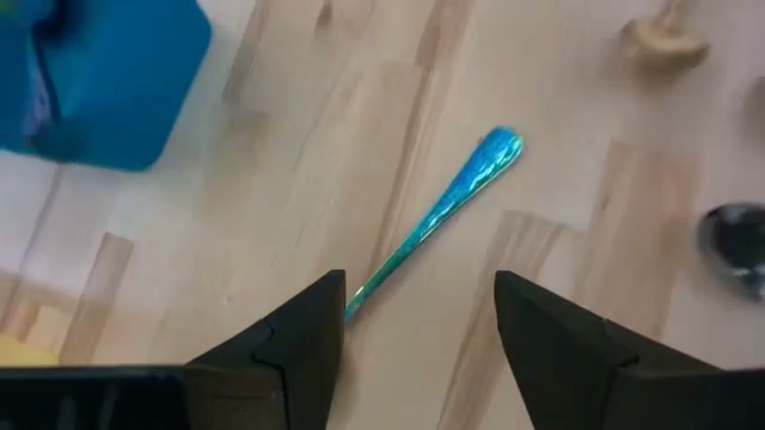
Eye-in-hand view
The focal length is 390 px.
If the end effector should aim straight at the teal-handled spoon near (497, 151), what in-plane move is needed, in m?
0.048 m right, 0.020 m up
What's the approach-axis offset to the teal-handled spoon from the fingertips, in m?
about 0.105 m
